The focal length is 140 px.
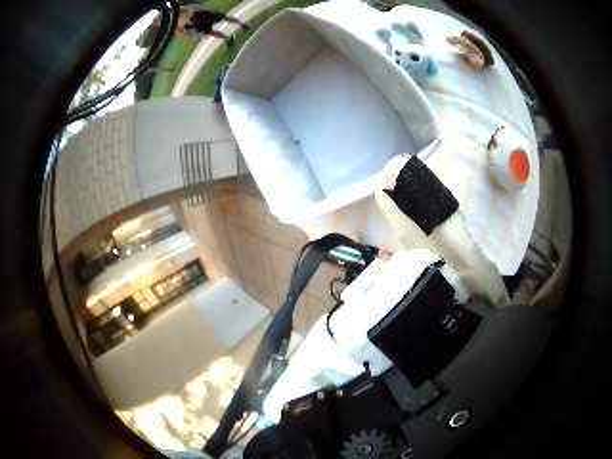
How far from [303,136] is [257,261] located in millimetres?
2299

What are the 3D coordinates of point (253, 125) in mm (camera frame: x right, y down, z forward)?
(-104, -203, 247)

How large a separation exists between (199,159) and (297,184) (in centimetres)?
113.5

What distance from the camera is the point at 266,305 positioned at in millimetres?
2880

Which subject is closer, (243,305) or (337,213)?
(337,213)

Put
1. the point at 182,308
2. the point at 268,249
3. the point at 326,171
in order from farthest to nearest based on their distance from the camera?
1. the point at 182,308
2. the point at 268,249
3. the point at 326,171

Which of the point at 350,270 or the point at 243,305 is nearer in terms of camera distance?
the point at 350,270

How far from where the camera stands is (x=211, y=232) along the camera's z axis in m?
3.314

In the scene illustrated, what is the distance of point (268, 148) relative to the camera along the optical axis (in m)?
0.258

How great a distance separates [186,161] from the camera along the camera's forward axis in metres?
0.840

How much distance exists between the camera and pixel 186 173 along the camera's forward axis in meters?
0.891

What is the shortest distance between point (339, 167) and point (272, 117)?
0.201m

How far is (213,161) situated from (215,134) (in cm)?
25.0

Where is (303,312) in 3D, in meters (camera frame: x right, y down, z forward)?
(-0.033, 1.388, 2.105)

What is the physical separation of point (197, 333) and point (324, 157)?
13.485 feet

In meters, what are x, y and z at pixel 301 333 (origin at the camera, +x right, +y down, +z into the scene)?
(-0.080, 2.172, 2.500)

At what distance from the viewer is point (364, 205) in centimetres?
30.0

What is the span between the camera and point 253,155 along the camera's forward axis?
233 mm

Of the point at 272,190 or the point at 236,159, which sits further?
the point at 236,159

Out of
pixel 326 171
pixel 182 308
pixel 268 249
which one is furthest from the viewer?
pixel 182 308

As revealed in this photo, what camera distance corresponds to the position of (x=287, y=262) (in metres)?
1.832

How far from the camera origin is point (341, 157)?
280 mm

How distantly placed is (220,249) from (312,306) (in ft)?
8.726
